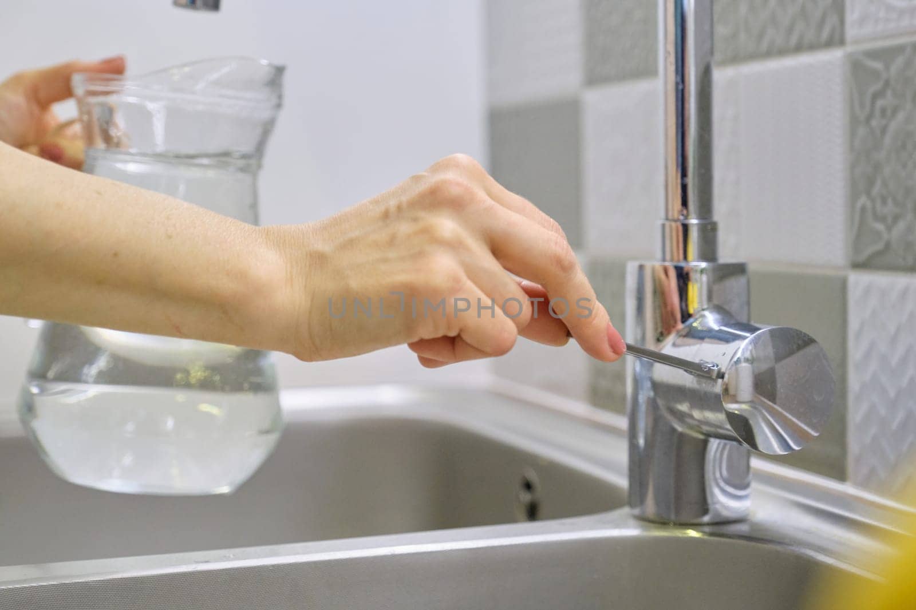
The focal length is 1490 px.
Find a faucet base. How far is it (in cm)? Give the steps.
Location: (658, 434)
Edge pixels: (674, 264), (685, 524)
Apparent size = sqrt((685 - 674)^2 + (524 - 264)^2) = 260 px
Physical size ≈ 12.0 cm
Depth = focal length * physical size / apparent size = 1490 * 12.0 / 260 = 68.8 cm
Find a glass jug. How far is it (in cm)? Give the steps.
Location: (155, 376)
Edge pixels: (140, 490), (192, 65)
Apparent size = sqrt((192 - 140)^2 + (490 - 65)^2) = 428 px
Physical size ≈ 20.4 cm
Depth = focal length * physical size / apparent size = 1490 * 20.4 / 428 = 71.0 cm
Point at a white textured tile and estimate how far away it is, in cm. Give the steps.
Location: (784, 160)
Edge pixels: (784, 58), (784, 261)
Apparent size = 261 - 58 = 203 px
Physical size ≈ 10.5 cm
Depth = focal length * physical size / apparent size = 1490 * 10.5 / 203 = 77.1 cm
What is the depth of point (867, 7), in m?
0.71
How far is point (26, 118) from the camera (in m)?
0.85
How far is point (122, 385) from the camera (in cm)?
70.0
